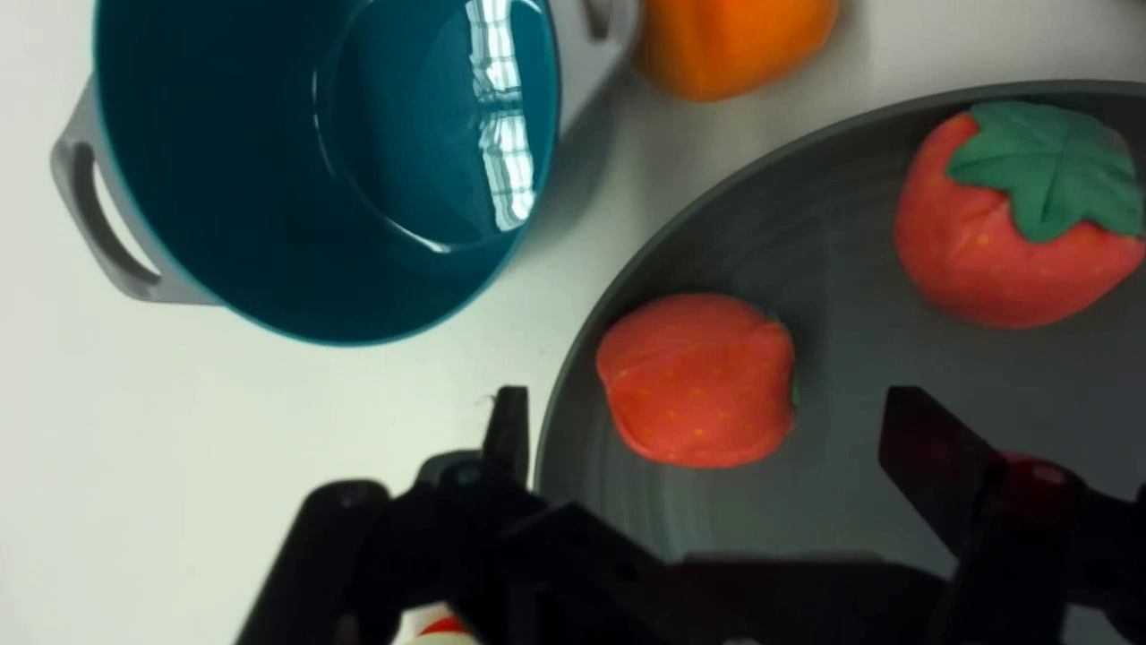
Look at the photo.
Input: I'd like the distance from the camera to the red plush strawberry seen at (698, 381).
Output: 166 mm.
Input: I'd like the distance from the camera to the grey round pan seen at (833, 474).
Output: 214 mm.
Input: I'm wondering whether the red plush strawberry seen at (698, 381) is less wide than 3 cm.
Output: No.
